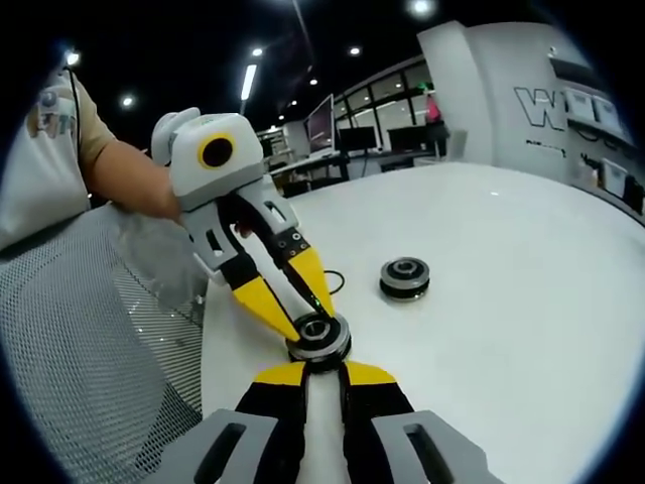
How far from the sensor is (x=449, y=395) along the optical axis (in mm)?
82

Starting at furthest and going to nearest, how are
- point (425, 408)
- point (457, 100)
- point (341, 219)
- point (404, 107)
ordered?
point (404, 107) → point (457, 100) → point (341, 219) → point (425, 408)

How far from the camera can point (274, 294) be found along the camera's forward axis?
129mm

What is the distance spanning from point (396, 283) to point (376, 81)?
3914 millimetres

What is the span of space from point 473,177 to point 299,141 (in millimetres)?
4254

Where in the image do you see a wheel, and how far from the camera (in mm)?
(318, 336), 123 mm

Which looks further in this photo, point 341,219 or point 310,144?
point 310,144

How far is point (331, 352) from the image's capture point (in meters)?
0.11

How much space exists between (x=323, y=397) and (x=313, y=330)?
0.04 meters

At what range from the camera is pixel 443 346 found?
0.11m

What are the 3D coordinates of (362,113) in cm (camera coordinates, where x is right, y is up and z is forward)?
(67.5, 261.8, 323.5)

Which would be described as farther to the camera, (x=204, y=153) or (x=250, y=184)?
(x=250, y=184)

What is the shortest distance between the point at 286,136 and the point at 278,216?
178.98 inches

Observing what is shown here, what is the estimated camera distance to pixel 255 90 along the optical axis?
2520 millimetres

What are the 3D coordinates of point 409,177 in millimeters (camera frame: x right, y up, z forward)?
(267, 247, 605)

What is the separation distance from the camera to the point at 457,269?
0.18 m

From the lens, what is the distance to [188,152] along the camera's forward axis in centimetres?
10.9

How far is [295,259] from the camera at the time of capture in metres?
0.14
